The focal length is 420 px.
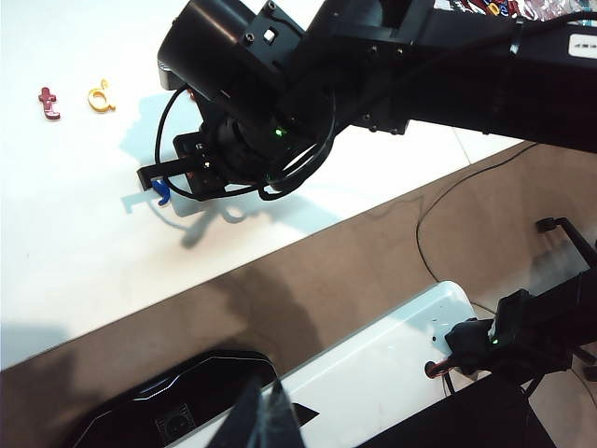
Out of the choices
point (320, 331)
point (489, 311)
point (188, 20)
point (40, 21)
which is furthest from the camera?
point (489, 311)

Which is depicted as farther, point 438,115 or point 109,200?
point 109,200

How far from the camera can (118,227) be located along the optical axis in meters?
0.406

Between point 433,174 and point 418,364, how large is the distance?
26.0 centimetres

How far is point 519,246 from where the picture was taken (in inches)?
68.61

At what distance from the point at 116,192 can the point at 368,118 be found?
287mm

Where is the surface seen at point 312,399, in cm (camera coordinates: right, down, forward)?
(0.7, 18.4, 44.9)

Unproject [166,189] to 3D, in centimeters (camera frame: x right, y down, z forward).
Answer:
(-14.2, -3.7, 43.0)

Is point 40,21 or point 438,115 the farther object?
point 40,21

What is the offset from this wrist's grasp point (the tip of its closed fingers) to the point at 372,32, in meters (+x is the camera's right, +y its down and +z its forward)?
(0.040, -0.129, 0.105)

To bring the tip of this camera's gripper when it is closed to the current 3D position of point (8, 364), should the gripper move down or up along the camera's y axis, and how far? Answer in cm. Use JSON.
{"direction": "down", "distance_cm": 7.5}

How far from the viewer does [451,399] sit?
51.1 centimetres

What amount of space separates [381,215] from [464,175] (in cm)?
46.7

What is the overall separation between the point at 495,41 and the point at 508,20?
0.063 feet

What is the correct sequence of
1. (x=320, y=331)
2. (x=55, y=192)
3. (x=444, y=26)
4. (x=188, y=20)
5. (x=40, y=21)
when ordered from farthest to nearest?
(x=320, y=331) → (x=40, y=21) → (x=55, y=192) → (x=188, y=20) → (x=444, y=26)

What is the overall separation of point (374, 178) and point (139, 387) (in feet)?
2.612

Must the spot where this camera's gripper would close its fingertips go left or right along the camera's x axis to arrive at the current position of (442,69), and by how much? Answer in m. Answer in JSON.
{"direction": "right", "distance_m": 0.072}

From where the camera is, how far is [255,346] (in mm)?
1180

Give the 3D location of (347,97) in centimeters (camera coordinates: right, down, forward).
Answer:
(2.1, -6.7, 22.1)

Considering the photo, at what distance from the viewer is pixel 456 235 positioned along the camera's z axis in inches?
63.34

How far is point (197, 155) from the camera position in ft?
1.155

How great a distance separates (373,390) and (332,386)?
0.052 meters

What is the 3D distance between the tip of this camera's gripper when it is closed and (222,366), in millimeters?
1027

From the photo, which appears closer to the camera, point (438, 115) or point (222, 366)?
point (438, 115)

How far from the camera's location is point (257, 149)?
12.03 inches

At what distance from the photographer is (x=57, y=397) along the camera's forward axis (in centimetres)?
96.7

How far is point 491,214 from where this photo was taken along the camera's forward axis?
171.8 cm
